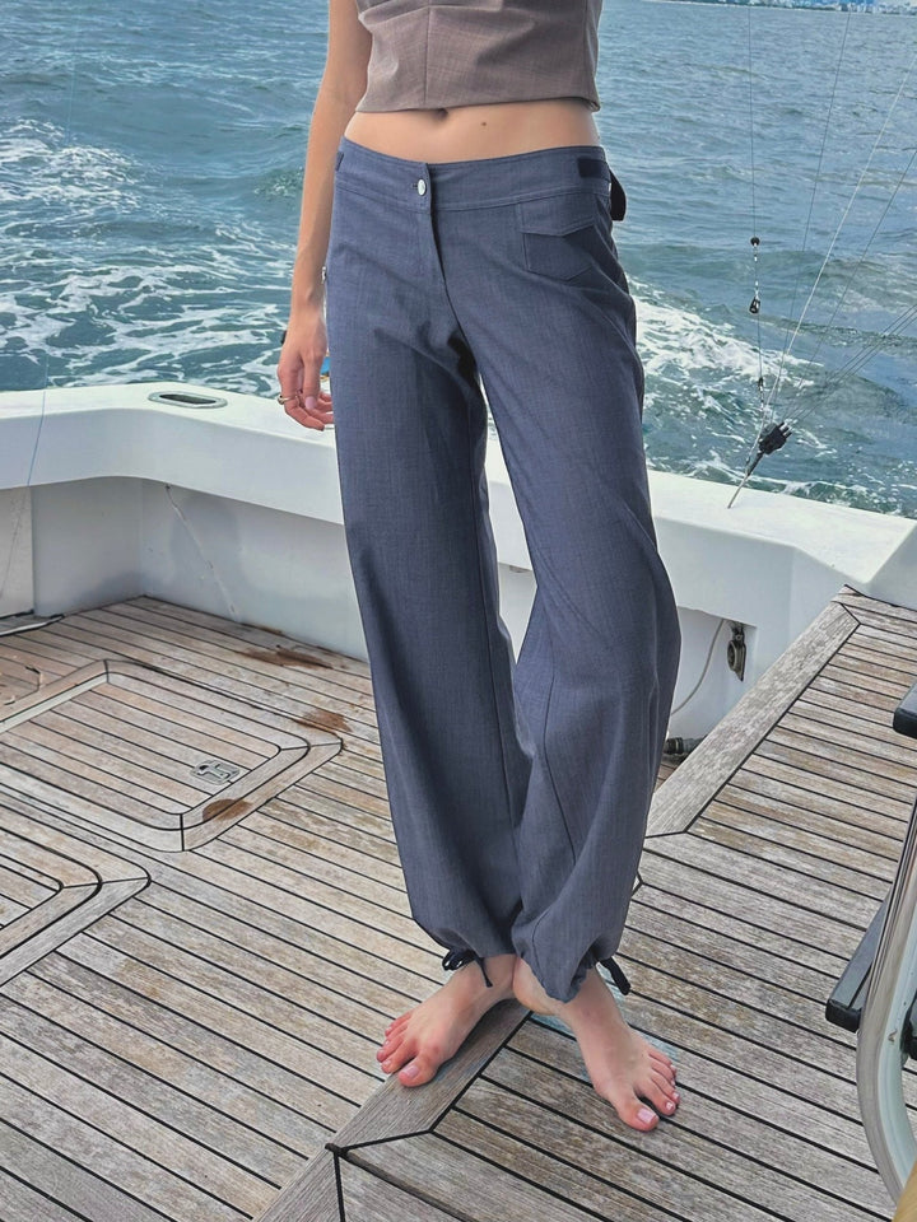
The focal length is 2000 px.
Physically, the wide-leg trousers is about 1.0 m in length.
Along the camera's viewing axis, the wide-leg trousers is 2.5 m out.
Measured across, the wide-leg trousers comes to 0.4 m.
